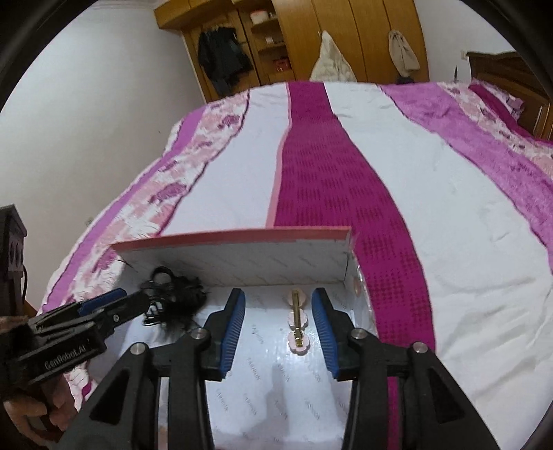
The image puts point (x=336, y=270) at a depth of 7.4 inches.
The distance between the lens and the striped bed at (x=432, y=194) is 10.2 inches.
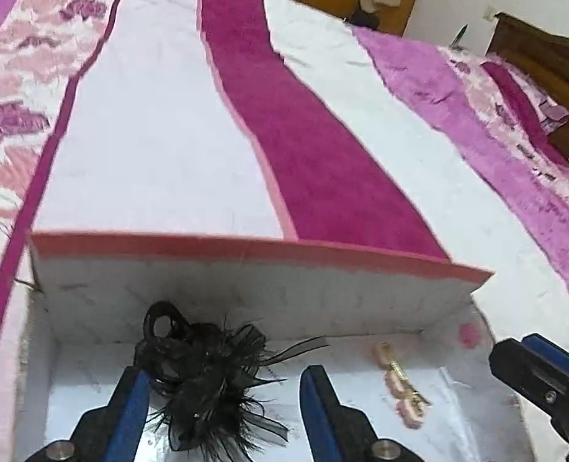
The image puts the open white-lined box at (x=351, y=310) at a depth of 9.1 inches.
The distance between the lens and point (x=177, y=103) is 17.5 inches.
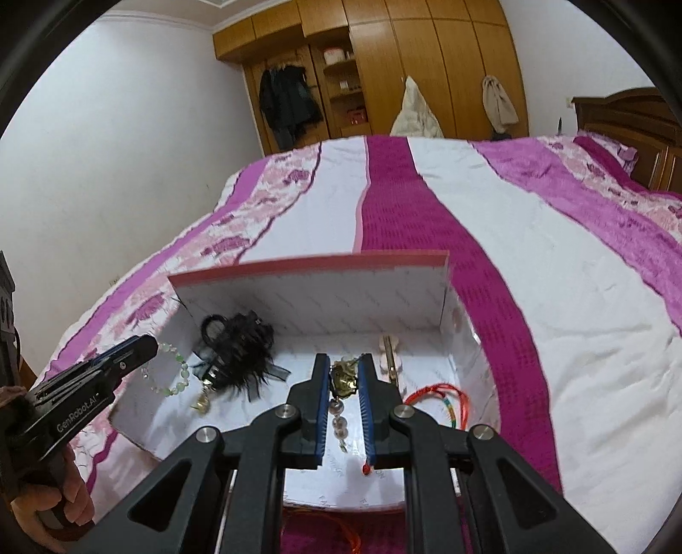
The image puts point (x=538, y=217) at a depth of 15.0 inches.
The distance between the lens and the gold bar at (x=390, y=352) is 8.2 inches.
